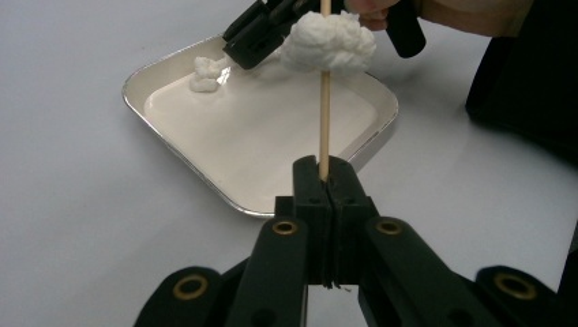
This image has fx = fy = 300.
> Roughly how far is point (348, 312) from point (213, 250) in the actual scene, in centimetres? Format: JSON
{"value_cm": 7.5}
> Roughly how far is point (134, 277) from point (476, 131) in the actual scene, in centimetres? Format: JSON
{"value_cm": 25.4}
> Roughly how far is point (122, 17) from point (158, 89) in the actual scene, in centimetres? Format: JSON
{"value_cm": 11.5}
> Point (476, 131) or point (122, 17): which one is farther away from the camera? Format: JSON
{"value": "point (122, 17)"}
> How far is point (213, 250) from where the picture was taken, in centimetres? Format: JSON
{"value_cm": 15.4}
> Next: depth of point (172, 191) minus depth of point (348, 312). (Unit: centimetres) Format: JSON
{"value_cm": 2.8}
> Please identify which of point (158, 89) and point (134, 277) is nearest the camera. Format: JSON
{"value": "point (134, 277)"}
